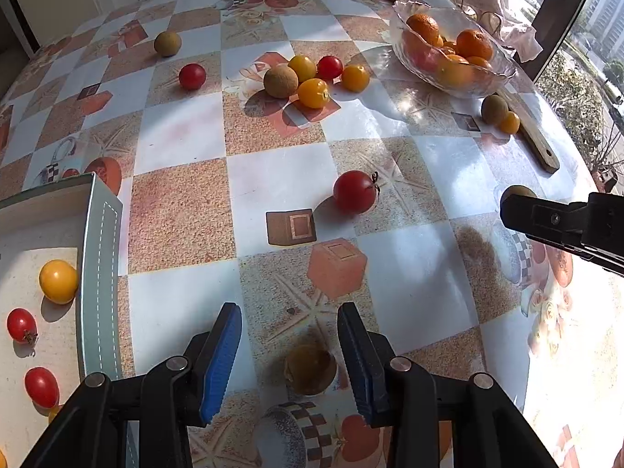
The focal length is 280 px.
**After a horizontal flip of the picture, would the red tomato located at (x=354, y=191) sit further to the right or left than the yellow tomato located at (x=58, y=276)?
A: left
B: right**
A

**Project the centers of the yellow tomato located at (x=58, y=276) and the red tomato located at (x=354, y=191) onto the image's horizontal axis. Which end of the resulting interval, right or left, comes from the yellow tomato located at (x=58, y=276)?
A: left
B: right**
A

